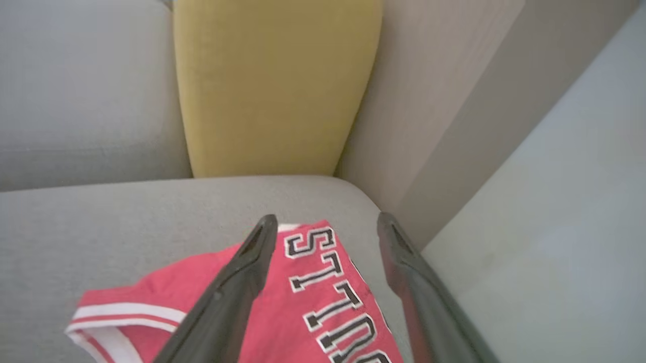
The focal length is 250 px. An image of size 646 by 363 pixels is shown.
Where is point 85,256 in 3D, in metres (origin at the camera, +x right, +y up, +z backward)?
(-0.227, -0.053, -0.228)

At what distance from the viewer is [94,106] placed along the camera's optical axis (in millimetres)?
417

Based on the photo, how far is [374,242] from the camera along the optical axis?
0.355 meters

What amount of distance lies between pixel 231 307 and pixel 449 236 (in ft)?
1.467

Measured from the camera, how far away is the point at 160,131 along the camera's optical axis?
46.3 cm

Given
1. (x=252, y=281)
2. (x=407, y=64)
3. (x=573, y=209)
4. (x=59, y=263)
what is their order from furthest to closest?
(x=407, y=64), (x=573, y=209), (x=59, y=263), (x=252, y=281)

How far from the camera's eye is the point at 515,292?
0.348 metres

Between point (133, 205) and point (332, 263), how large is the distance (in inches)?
9.61

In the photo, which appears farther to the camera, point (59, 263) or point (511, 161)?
point (511, 161)

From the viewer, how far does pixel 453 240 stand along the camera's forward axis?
433 mm

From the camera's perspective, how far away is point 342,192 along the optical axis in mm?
424

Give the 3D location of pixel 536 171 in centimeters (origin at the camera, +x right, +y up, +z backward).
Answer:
(26.1, 3.7, -29.8)

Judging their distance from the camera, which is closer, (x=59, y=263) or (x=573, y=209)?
(x=59, y=263)

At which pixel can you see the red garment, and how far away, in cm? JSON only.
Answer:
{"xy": [282, 323], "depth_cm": 18.4}

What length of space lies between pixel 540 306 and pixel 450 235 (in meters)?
0.156

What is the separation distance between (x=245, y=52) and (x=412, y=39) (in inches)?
9.72

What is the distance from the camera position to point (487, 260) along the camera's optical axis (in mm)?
382

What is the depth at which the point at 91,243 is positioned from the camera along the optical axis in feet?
0.788
